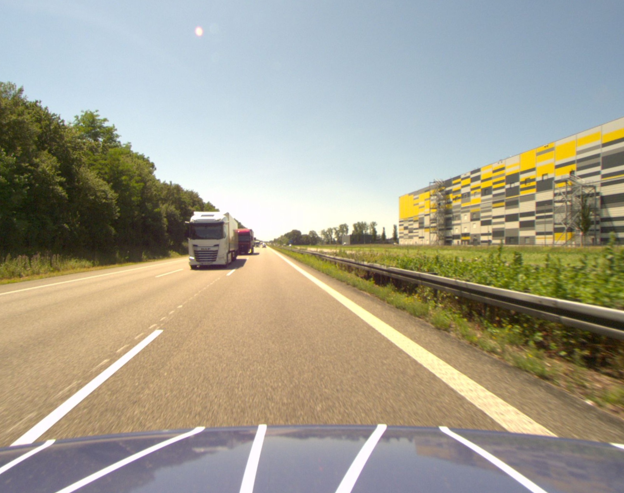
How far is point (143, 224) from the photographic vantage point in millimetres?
48466

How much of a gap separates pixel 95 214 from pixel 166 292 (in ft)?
91.4

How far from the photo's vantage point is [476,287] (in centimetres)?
685

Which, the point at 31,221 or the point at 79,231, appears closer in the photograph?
the point at 31,221

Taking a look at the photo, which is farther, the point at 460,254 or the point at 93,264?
the point at 460,254

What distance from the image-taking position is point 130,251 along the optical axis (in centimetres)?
4042

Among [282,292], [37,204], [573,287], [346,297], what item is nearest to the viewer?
[573,287]

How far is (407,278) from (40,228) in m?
28.2

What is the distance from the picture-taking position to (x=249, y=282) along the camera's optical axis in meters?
15.0

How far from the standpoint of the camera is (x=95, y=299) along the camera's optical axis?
34.4 ft

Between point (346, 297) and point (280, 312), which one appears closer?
point (280, 312)

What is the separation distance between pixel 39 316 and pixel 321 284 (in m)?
9.15

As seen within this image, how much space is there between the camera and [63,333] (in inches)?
247

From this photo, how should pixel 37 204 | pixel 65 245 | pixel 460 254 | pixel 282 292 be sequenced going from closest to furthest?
pixel 282 292
pixel 37 204
pixel 65 245
pixel 460 254

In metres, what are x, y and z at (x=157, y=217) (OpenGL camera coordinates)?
(-23.87, 4.45, -51.06)

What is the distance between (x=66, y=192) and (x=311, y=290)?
94.6ft

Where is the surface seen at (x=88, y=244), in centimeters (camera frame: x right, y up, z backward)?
(-2262, 17, -3248)

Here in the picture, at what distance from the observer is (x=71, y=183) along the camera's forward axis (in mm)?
28978

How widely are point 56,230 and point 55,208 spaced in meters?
2.66

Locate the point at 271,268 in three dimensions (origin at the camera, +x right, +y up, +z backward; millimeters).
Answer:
(-2879, -1428, -22769)

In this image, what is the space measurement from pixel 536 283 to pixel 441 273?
2406 mm

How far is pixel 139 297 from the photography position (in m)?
11.0

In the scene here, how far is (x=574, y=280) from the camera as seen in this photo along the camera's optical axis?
227 inches
